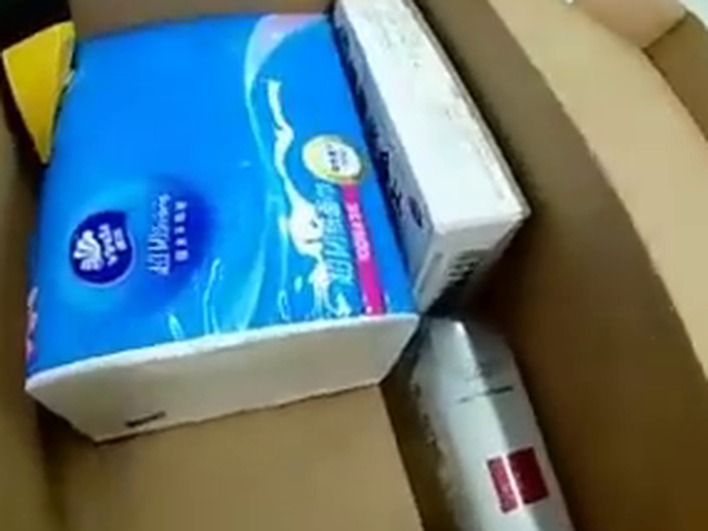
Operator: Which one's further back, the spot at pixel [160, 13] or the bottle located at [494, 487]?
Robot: The spot at pixel [160, 13].
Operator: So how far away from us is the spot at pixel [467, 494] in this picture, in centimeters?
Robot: 12.8 centimeters.
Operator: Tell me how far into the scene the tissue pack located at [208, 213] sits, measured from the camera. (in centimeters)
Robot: 12.4 centimeters.
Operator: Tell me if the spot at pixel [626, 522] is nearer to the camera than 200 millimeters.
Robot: Yes.
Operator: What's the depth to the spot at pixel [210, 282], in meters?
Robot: 0.115 meters.
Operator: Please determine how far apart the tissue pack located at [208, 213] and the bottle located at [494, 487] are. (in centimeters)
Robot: 10.1 centimeters.
